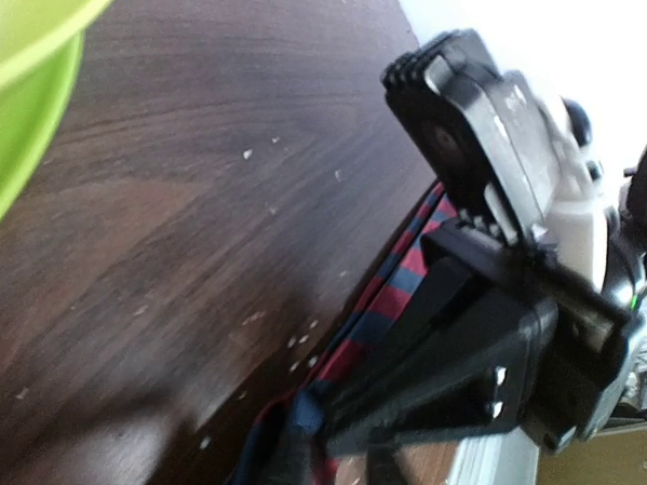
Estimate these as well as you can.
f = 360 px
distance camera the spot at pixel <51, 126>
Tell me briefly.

Seen from the camera, the spot at pixel <51, 126> lies at a depth of 2.6 inches.

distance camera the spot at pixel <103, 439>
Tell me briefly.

Seen from the camera, the spot at pixel <103, 439> lies at a depth of 2.9 inches.

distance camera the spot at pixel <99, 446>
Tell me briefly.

Seen from the camera, the spot at pixel <99, 446> lies at a depth of 2.9 inches.

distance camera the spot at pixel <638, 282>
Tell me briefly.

Seen from the camera, the spot at pixel <638, 282> lies at a depth of 4.4 inches.

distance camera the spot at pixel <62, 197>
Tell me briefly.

Seen from the camera, the spot at pixel <62, 197> lies at a depth of 3.2 inches.

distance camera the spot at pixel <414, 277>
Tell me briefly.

Seen from the camera, the spot at pixel <414, 277> lies at a depth of 9.0 inches.

